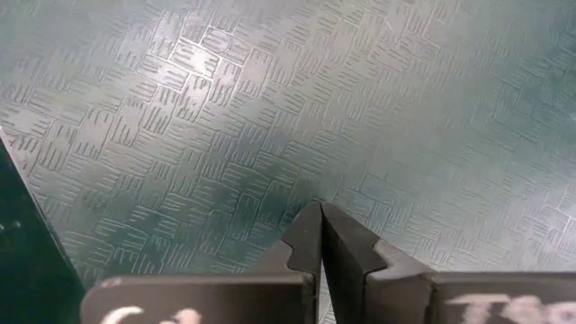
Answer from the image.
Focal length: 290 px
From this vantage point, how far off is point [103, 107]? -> 4.0 inches.
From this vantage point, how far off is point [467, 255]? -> 5.0 inches.
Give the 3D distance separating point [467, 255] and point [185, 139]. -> 5.0 inches.
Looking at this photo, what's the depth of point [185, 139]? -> 4.2 inches.
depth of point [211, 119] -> 4.2 inches.
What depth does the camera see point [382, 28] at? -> 4.5 inches.
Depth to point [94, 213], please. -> 4.1 inches.
